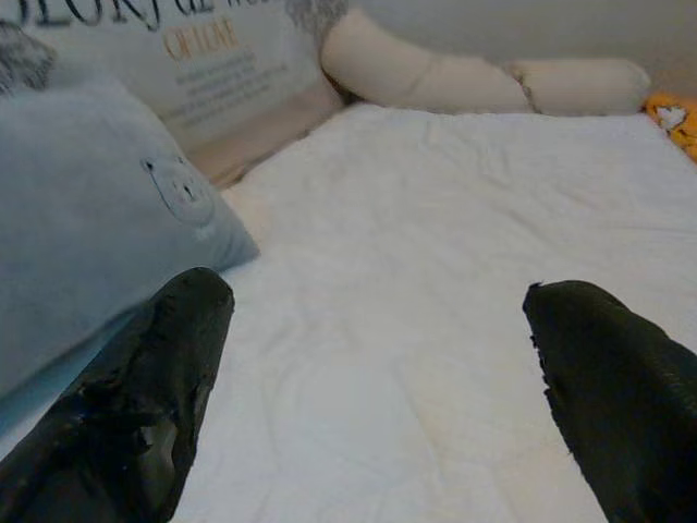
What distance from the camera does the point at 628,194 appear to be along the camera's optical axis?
0.654 meters

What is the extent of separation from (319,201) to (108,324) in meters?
0.353

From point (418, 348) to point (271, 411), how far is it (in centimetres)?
14.0

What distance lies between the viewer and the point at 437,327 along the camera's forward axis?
0.422m

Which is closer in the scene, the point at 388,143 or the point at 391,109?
the point at 388,143

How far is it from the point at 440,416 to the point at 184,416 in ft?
0.984

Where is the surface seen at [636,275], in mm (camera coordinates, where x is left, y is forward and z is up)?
(-320, 484, -17)

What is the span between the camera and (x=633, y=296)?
0.453 m

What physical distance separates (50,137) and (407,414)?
0.374 metres

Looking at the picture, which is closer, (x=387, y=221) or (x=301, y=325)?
(x=301, y=325)

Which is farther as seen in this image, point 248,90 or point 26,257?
point 248,90

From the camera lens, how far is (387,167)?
2.533 feet

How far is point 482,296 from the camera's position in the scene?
0.461 m

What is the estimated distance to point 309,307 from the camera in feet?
1.485

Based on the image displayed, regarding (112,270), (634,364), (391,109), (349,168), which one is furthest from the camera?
(391,109)

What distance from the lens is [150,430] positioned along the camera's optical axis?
0.202 feet

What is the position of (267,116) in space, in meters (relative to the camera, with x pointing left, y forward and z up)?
(0.153, 0.880, 0.284)

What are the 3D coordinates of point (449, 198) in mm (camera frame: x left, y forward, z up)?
(-155, 659, 90)

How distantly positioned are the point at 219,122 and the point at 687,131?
0.868 meters

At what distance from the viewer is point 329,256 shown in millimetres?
535

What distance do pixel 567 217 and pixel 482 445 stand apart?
398 millimetres

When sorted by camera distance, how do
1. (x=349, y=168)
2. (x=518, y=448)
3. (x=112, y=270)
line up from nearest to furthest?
1. (x=518, y=448)
2. (x=112, y=270)
3. (x=349, y=168)

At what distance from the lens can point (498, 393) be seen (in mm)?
354
